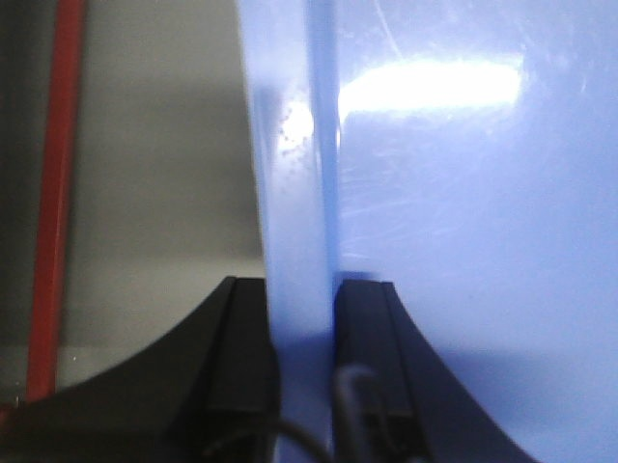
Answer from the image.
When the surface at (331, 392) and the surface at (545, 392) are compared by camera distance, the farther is the surface at (545, 392).
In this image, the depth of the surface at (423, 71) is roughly 0.125 metres.
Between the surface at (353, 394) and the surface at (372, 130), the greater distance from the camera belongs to the surface at (372, 130).
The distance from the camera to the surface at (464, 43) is 0.124 metres.
